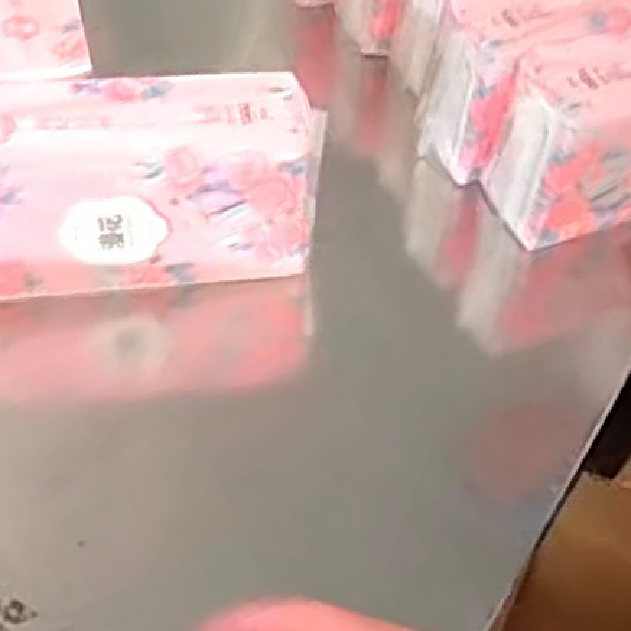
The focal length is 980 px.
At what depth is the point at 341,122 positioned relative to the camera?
991 mm

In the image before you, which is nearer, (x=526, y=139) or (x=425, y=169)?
(x=526, y=139)

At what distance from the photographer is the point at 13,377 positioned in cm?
74.8

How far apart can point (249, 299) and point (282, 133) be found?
5.92 inches

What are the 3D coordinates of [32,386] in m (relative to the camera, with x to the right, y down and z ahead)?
(-0.220, 0.055, 0.757)

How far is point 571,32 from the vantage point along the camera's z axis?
2.379 feet

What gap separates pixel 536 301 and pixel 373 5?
298mm

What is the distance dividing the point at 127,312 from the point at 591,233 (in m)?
0.369

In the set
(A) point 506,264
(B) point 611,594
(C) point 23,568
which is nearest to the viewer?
(C) point 23,568

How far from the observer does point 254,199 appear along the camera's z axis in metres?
0.662

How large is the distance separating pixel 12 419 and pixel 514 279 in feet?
1.306

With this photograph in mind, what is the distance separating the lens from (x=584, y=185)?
715 millimetres

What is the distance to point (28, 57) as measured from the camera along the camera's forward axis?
2.198ft

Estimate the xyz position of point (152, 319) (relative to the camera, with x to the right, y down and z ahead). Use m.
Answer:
(-0.124, 0.003, 0.743)

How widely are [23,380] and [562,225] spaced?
0.429m

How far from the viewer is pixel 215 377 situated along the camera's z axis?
793 mm

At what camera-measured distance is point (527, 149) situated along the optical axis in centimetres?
71.7

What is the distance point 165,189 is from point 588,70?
313mm

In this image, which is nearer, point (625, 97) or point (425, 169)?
point (625, 97)

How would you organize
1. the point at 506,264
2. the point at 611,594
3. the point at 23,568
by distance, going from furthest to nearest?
the point at 506,264 > the point at 611,594 > the point at 23,568

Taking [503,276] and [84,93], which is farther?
[503,276]

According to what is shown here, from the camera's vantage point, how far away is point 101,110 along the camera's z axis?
2.107ft

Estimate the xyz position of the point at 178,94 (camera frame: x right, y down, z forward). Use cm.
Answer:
(-9.3, -15.0, 66.4)
